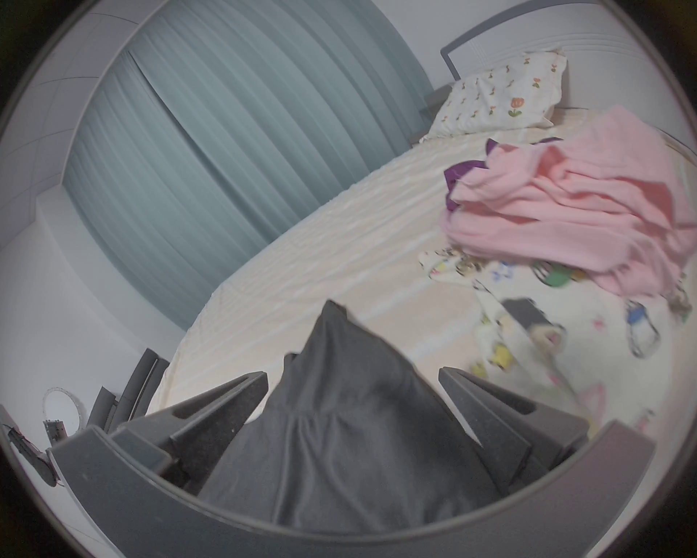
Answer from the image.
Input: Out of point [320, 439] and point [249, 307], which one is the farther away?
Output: point [249, 307]
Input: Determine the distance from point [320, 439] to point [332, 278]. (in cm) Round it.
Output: 25 centimetres
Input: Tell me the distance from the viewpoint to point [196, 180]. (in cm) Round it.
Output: 103 centimetres
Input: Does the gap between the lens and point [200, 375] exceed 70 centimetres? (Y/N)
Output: N
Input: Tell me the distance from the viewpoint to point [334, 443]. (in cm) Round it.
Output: 13 centimetres
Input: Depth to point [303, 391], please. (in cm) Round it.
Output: 17 centimetres
